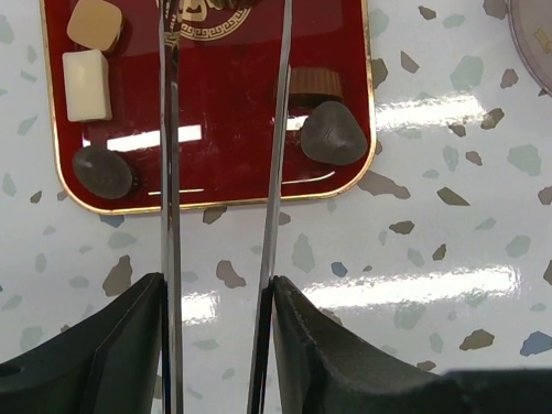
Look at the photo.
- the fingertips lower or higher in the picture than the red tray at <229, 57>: Lower.
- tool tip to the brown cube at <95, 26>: 16.4 cm.
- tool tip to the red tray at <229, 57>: 14.1 cm.
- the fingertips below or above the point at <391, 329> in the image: Above.
